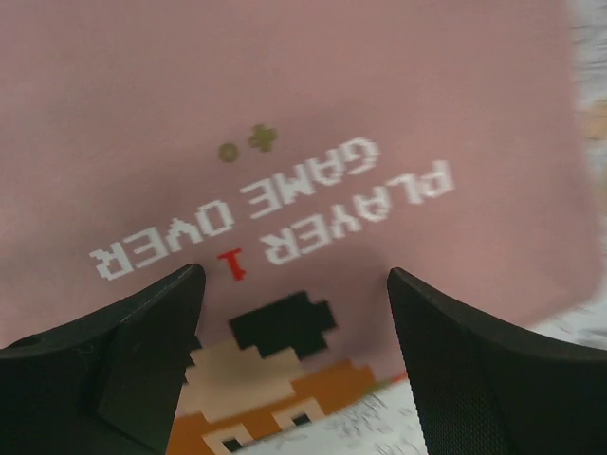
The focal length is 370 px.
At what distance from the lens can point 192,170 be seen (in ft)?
0.495

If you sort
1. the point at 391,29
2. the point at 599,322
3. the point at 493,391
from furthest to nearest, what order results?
the point at 599,322 > the point at 391,29 > the point at 493,391

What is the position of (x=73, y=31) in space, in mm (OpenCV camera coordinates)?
(-84, -75, 139)

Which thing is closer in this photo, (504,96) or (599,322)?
(504,96)

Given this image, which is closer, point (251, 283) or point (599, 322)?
point (251, 283)

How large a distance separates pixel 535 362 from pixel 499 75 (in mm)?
142

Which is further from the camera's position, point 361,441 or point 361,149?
point 361,441

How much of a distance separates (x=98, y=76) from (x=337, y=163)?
10.0 cm

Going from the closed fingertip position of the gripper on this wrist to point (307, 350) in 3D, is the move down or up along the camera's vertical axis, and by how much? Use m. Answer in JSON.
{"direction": "down", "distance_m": 0.036}

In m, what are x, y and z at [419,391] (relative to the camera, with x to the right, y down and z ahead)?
(0.037, 0.048, 0.111)

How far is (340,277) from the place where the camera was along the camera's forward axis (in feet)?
0.540

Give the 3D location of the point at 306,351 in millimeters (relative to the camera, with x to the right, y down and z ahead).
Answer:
(5, 55, 169)

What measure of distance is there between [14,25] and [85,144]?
0.049 meters

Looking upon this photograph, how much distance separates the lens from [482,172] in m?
0.165

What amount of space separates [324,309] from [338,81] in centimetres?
9.7

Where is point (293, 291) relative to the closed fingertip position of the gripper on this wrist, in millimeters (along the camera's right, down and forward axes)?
(0, 8, 14)

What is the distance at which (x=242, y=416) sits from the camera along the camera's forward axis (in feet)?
0.563

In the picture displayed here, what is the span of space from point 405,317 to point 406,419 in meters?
0.102

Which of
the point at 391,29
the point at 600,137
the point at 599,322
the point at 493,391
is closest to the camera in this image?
the point at 493,391

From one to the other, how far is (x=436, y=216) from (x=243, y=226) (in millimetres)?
86

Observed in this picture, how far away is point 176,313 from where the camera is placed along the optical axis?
0.398 ft

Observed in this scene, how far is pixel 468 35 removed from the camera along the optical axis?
15.3cm

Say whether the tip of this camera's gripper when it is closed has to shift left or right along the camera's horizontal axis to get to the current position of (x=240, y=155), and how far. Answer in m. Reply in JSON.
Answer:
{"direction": "left", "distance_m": 0.021}

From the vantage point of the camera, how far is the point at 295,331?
16.7 centimetres

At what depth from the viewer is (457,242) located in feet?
0.557

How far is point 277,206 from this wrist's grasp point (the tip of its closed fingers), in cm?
3.0

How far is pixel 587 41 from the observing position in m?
0.161
